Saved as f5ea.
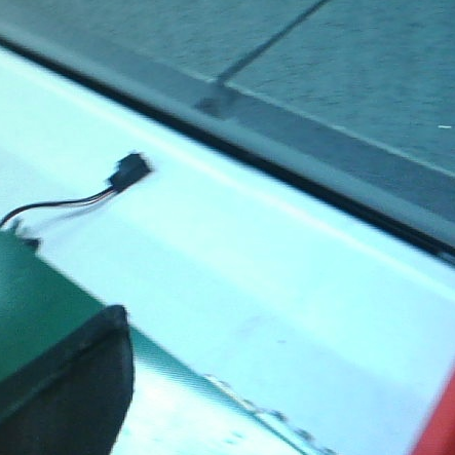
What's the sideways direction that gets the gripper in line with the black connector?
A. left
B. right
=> A
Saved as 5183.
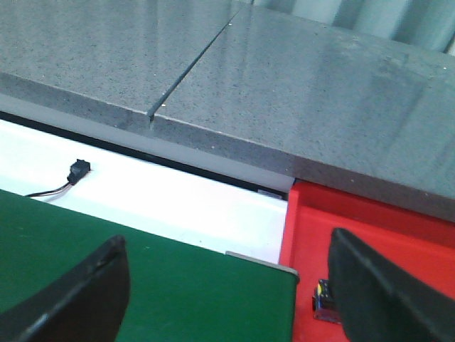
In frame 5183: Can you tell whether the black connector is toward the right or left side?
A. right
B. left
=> B
